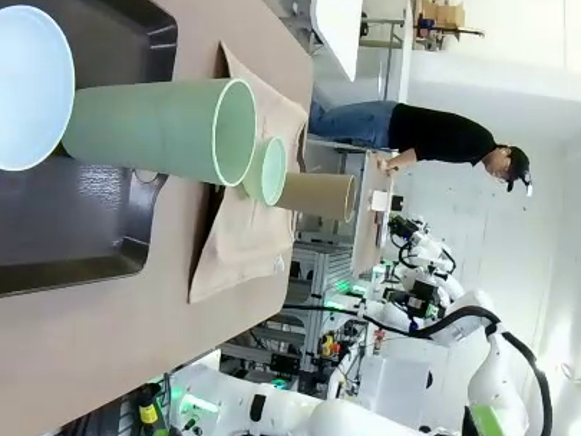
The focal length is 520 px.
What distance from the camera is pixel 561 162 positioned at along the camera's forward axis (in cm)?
487.3

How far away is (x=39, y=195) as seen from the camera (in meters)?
0.413

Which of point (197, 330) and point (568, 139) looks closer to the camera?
point (197, 330)

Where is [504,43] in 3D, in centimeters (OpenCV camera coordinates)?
(193.3, -160.2, 429.9)

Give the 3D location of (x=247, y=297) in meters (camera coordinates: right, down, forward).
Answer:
(-0.082, 0.151, 0.980)

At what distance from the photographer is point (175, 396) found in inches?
40.34

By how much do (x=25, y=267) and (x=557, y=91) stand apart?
4.658 m

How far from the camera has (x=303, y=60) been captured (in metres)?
1.110

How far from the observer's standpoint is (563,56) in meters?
4.086

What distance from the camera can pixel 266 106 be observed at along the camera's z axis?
2.899ft

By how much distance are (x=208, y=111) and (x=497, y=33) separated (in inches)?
185.13

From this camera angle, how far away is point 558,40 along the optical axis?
4.108 metres

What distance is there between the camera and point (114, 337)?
0.561 metres

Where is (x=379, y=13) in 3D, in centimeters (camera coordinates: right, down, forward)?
(78.9, -183.5, 438.7)

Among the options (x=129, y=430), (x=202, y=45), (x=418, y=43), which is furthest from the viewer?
(x=418, y=43)

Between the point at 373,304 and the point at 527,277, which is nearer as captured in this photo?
the point at 373,304

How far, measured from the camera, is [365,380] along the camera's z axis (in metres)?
2.734

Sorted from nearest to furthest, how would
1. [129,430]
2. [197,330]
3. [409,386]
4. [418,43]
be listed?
1. [197,330]
2. [129,430]
3. [409,386]
4. [418,43]

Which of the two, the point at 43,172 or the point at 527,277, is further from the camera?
the point at 527,277

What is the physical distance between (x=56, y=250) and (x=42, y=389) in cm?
13.6

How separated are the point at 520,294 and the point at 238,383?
4.619 m

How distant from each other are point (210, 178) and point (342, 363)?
248.9 centimetres

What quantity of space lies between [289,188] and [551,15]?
4385mm
